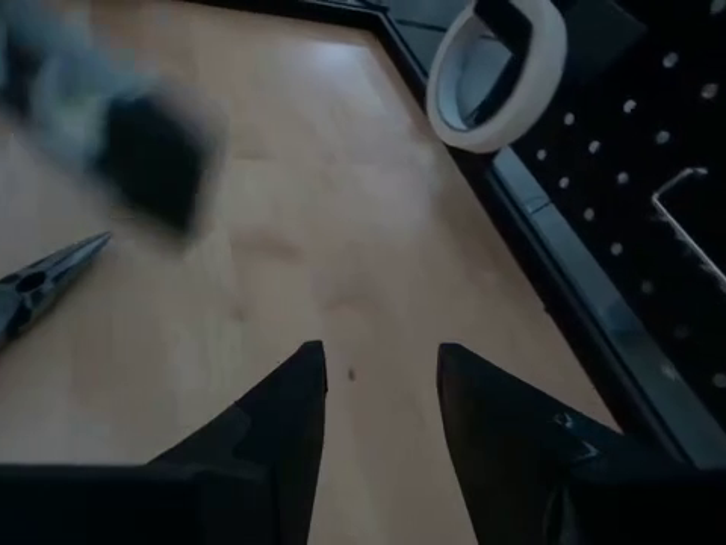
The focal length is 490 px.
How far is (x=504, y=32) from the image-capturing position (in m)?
0.301

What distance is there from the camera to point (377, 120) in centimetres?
44.9

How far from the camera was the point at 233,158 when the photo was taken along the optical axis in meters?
0.354

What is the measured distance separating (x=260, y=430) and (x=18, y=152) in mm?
320

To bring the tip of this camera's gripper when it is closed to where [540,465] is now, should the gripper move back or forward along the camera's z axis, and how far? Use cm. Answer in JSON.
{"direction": "back", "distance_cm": 4.7}

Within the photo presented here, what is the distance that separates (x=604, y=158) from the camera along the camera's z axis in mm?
337

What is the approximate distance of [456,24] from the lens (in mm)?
342

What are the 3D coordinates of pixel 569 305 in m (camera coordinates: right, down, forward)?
(0.140, 0.022, 0.343)

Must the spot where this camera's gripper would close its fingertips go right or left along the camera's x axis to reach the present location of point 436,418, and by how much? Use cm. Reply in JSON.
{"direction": "right", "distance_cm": 3.6}

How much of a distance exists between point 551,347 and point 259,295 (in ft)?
0.634

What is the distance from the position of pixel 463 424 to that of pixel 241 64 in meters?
0.435

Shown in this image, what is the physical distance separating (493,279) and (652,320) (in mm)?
100

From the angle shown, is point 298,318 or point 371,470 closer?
point 371,470

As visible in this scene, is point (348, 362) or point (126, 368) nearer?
point (126, 368)

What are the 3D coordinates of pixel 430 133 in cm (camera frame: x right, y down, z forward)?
(6.2, -12.9, 46.4)

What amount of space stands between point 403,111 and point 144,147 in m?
0.358

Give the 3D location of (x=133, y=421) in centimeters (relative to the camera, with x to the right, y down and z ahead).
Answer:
(-10.4, 6.7, 21.5)

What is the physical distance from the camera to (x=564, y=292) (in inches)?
13.67

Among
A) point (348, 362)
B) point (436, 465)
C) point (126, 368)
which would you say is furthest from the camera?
point (348, 362)

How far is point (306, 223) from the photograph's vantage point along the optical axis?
33.3 cm

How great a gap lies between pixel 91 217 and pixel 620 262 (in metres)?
0.332

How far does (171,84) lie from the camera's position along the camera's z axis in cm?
39.1

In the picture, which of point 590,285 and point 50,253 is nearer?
point 50,253

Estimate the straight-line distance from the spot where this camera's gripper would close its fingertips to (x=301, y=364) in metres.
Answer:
0.024

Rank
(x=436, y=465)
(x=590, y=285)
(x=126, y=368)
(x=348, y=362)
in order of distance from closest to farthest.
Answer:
(x=126, y=368) < (x=436, y=465) < (x=348, y=362) < (x=590, y=285)

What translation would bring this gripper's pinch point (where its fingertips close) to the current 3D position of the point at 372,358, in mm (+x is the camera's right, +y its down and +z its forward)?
(2, 30, 170)

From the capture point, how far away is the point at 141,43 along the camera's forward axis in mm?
416
